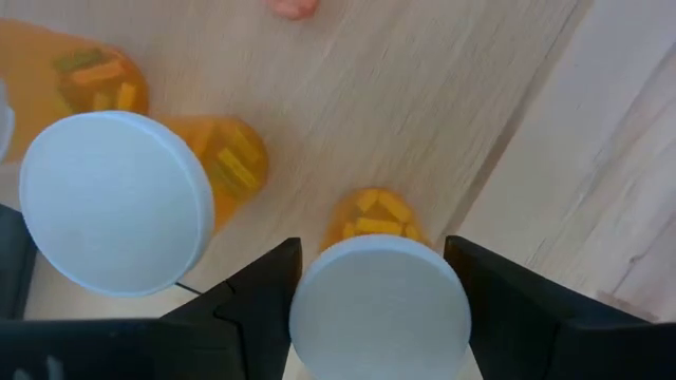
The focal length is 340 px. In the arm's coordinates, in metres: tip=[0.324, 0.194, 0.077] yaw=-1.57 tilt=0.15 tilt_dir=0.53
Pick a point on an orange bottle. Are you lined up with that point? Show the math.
Orange bottle: pixel (377, 301)
Where the gripper would land: (372, 253)
Gap right in the picture: about 0.001 m
Gap up in the picture: about -0.002 m
Picture right, in the arm's axes = (cos(yaw), sin(yaw)) = (cos(-1.57), sin(-1.57)) = (0.001, -1.000)
Picture up, in the arm's axes = (-sin(yaw), cos(yaw)) = (1.000, 0.001)
Move = gap right * picture right + gap up * picture up = 0.001 * (0.001, -1.000) + (-0.002) * (1.000, 0.001) = (-0.002, -0.001) m
New position = tip + move = (0.324, 0.194) + (-0.002, -0.001) = (0.322, 0.193) m
Length of the move = sqrt((-0.002)^2 + (-0.001)^2) = 0.002 m
Lined up (within 0.02 m)? 0.002 < 0.02, so yes
